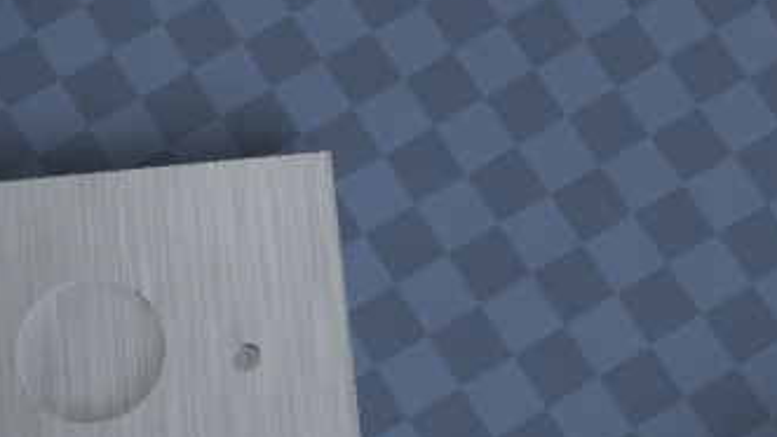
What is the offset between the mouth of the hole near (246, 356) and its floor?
0.4 cm
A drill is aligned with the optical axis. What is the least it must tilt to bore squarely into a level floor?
18°
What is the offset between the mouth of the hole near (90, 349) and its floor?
0.3 cm
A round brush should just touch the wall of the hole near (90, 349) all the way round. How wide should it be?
3.0 cm
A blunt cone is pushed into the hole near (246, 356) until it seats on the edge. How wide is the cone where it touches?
0.6 cm
